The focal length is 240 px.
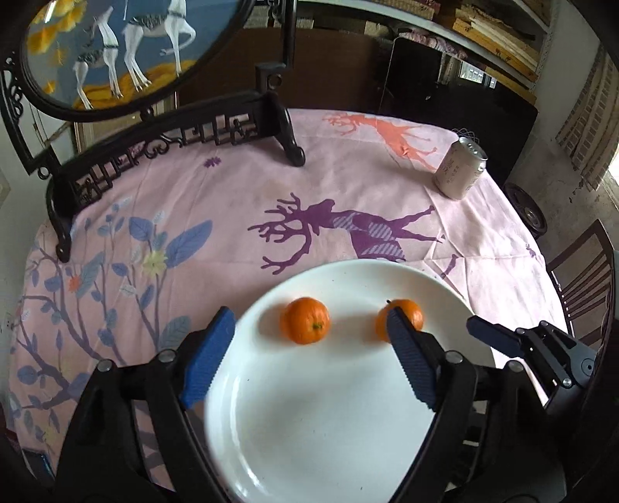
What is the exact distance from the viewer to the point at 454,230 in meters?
0.29

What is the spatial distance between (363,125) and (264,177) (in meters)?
0.25

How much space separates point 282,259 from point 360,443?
18.7 centimetres

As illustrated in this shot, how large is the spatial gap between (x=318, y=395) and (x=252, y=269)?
0.427 feet

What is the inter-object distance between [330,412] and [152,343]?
6.62 inches

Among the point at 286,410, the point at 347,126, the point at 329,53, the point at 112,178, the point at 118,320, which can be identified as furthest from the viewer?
the point at 329,53

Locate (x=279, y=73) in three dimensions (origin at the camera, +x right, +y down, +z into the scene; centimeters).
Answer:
(-4.2, -23.9, 26.6)

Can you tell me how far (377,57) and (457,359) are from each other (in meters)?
1.03

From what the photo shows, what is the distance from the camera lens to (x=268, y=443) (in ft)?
0.44

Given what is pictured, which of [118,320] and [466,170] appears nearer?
[118,320]

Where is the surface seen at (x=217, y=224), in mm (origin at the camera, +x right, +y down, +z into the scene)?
(-102, -23, 249)

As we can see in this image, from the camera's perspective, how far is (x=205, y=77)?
0.72m

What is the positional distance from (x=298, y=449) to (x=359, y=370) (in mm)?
86

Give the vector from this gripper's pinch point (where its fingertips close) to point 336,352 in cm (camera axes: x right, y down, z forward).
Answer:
(2.3, 5.5, 5.5)

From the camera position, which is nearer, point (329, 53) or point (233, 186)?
point (233, 186)

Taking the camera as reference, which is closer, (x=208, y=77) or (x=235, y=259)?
(x=235, y=259)

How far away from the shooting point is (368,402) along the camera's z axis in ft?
0.54

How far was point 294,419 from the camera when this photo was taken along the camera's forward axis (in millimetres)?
150

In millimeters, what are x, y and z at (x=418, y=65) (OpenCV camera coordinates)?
(1049, -1731, 1613)

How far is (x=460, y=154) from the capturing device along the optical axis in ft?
0.91

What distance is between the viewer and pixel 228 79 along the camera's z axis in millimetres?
747

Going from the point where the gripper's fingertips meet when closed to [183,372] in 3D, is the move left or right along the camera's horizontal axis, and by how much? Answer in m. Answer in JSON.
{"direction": "left", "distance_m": 0.045}

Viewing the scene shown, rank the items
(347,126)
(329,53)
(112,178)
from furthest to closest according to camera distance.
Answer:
(329,53)
(347,126)
(112,178)

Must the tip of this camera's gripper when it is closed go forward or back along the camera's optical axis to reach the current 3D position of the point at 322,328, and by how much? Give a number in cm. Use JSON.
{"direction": "forward", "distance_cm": 4.0}

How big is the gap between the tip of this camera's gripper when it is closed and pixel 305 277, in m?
0.06

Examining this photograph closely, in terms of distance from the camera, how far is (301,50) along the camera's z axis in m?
0.68

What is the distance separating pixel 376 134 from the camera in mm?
408
